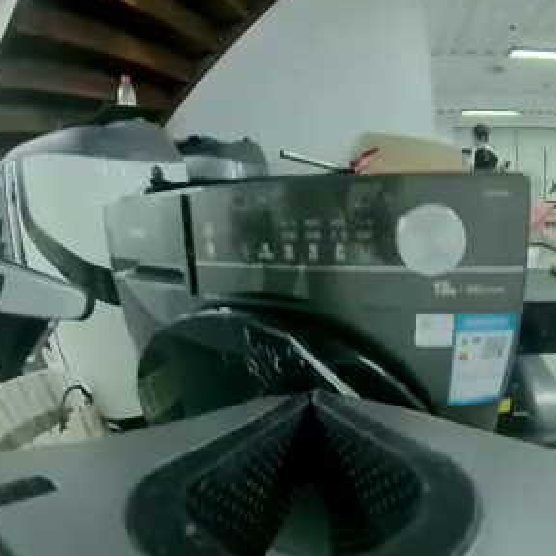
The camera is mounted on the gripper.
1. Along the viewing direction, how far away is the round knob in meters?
0.258 m
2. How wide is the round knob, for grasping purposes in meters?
0.065 m
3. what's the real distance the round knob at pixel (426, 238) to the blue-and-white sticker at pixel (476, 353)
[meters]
0.141 m
